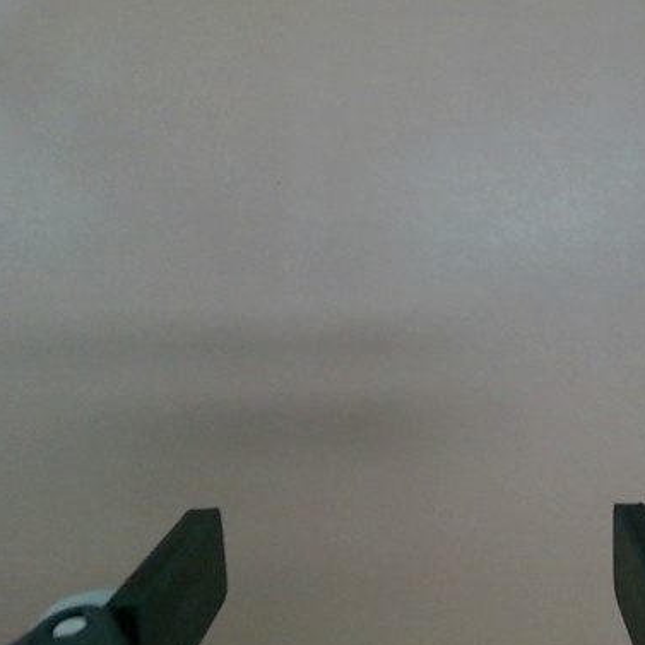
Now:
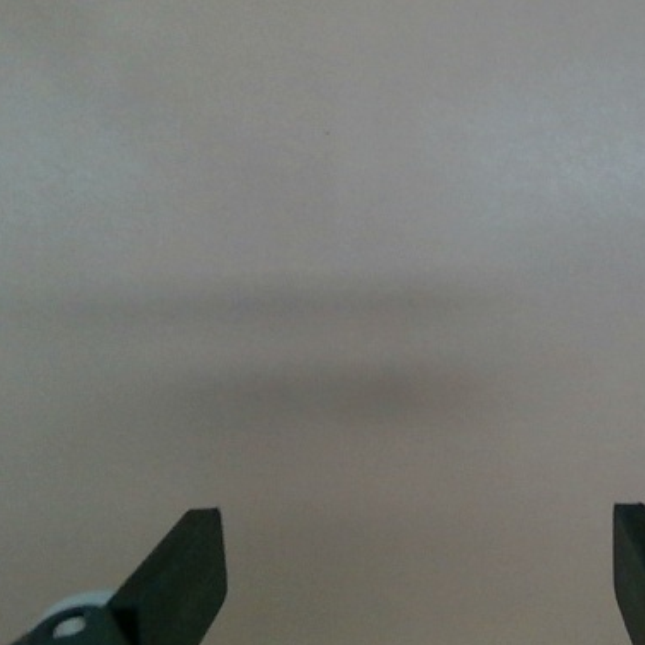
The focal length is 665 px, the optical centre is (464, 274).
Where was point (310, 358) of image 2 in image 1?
[254, 399]
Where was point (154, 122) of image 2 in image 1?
[108, 166]
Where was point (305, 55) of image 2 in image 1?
[259, 108]
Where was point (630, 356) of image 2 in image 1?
[564, 400]
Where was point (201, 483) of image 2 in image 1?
[139, 525]
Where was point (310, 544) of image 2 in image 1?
[248, 587]
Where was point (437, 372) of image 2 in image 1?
[379, 413]
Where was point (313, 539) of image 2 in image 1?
[252, 581]
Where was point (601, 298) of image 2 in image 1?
[536, 344]
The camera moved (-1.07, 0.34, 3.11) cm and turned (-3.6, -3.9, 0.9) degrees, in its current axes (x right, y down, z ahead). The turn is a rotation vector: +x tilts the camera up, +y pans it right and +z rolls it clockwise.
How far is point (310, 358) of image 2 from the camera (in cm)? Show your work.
Same point in image 1: (254, 399)
Lens distortion: small
Corrected for the turn = (254, 399) rotated by (3.6, 3.9, -0.9) degrees = (306, 357)
Parallax in x = 306 - 310 = -4 px, too small to triangulate
Depth by eye ~ 62.7 cm
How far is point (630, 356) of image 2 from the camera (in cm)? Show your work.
Same point in image 1: (564, 400)
Lens distortion: small
Corrected for the turn = (564, 400) rotated by (3.6, 3.9, -0.9) degrees = (611, 357)
Parallax in x = 611 - 630 = -19 px
Pixels from centre = 611 - 464 = 147 px
Depth = (focal length * move right - pixels from centre * move ahead) / parallax = (665 * (-1.07) - 147 * 3.11) / (-19) = (-711.55 - 457.17) / (-19) = -1168.72 / (-19) = 61.5 cm
